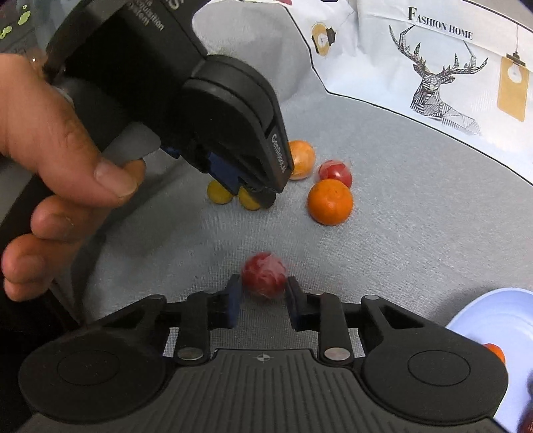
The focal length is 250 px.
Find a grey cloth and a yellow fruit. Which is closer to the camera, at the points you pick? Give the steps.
Grey cloth: at (437, 232), depth ≈ 18.4 cm
Yellow fruit: at (217, 193), depth ≈ 22.8 cm
Depths: 18.4 < 22.8
Closer to the camera: grey cloth
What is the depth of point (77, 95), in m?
0.07
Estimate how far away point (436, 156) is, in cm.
24.1
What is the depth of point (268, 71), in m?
0.28
